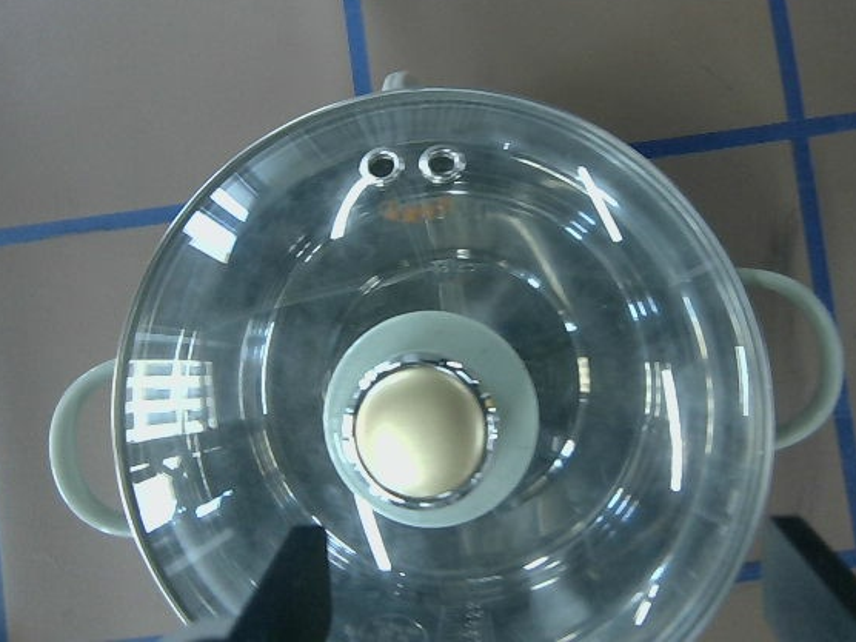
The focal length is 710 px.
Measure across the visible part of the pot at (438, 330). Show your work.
Physical size ≈ 24.5 cm
Opposite edges: (168, 232), (730, 586)
Size in pixels = √((730 − 168)² + (586 − 232)²) = 664 px
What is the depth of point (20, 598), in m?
0.404
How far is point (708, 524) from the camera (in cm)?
26.4
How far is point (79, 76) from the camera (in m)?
0.417
